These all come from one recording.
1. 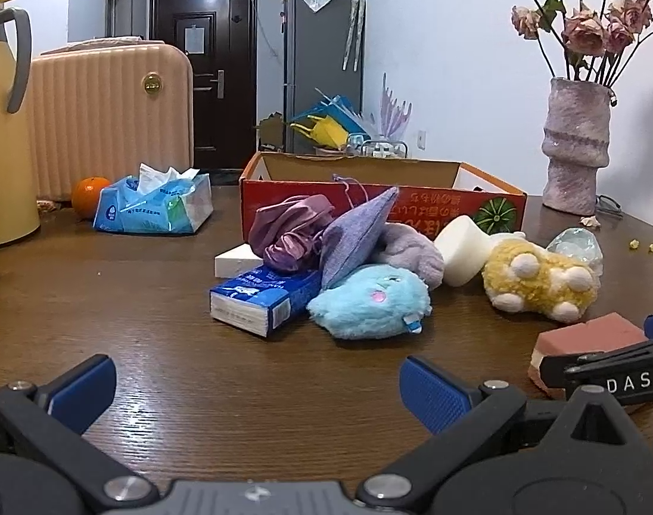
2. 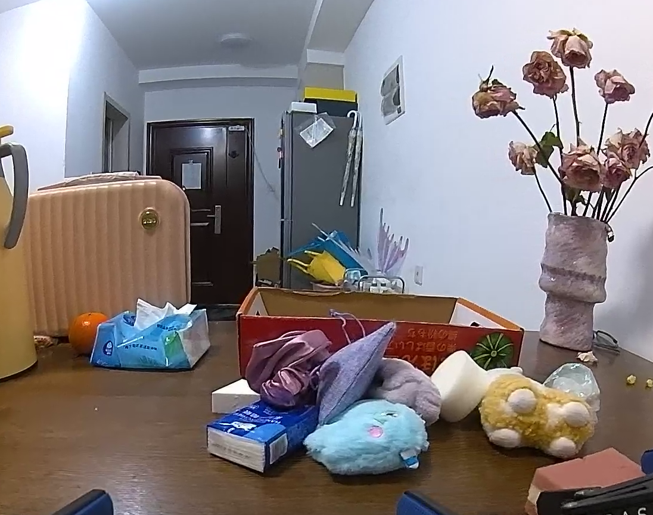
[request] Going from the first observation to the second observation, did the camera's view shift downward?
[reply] no
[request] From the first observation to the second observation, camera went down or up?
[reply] up
